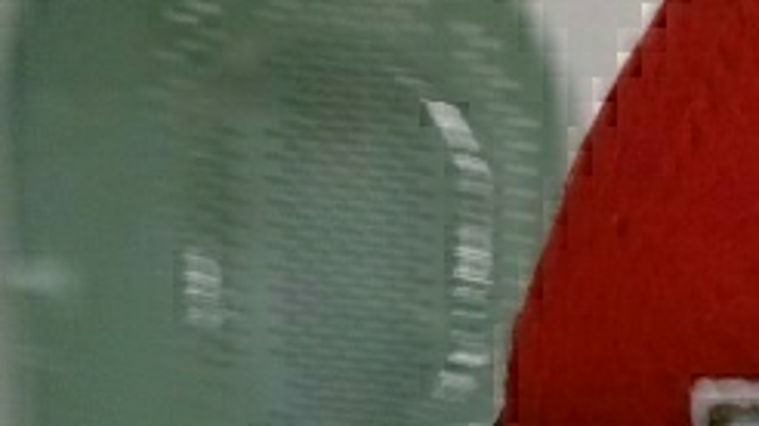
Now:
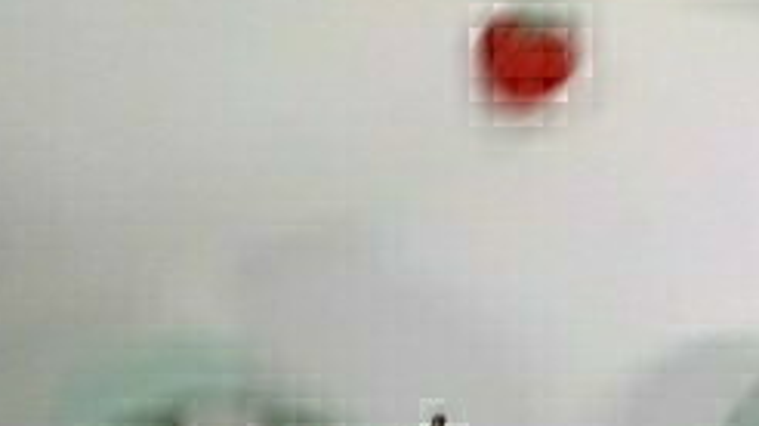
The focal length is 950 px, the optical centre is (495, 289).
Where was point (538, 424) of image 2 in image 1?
out of view
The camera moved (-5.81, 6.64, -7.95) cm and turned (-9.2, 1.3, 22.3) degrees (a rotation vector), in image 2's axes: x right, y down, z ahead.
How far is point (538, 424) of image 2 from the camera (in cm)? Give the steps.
In image 1: out of view, so can't triangulate
Depth ≈ 42.4 cm
